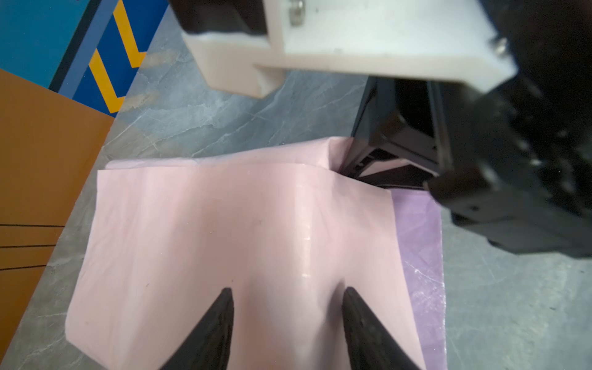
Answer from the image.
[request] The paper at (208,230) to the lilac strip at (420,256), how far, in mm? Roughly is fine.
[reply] 141 mm.
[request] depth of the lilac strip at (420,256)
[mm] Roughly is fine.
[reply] 143 mm.
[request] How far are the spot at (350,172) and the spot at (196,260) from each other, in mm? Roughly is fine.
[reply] 104 mm.
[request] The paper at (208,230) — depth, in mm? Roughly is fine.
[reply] 126 mm.
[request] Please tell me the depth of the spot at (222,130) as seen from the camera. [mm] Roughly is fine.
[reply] 244 mm.
